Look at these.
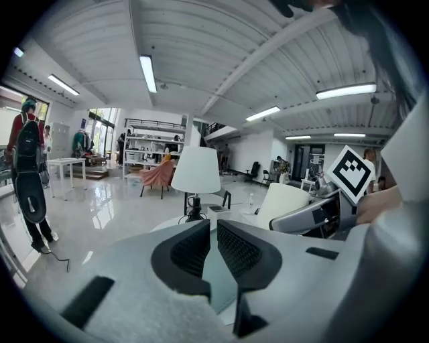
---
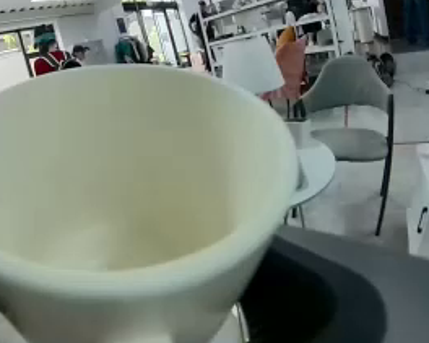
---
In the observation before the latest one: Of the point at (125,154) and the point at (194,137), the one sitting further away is the point at (194,137).
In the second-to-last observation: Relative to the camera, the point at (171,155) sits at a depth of 339 cm.
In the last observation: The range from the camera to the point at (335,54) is 326 cm.
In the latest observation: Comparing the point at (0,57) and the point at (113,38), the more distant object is the point at (113,38).
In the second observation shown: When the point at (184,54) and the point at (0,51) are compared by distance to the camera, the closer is the point at (0,51).
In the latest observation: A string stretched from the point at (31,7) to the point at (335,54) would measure 566 cm.
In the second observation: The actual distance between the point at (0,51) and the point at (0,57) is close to 14 cm.
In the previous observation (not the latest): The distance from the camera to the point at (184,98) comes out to 279 cm.
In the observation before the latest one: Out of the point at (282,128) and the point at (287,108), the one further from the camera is the point at (282,128).
